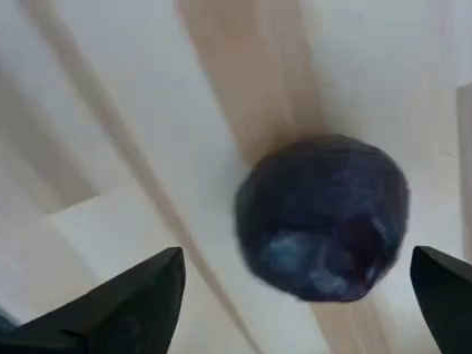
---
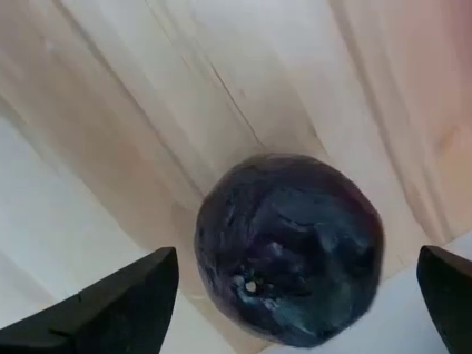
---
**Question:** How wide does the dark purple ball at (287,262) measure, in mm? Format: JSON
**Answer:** {"estimate_mm": 63}

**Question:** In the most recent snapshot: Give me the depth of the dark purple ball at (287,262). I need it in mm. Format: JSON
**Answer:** {"estimate_mm": 105}

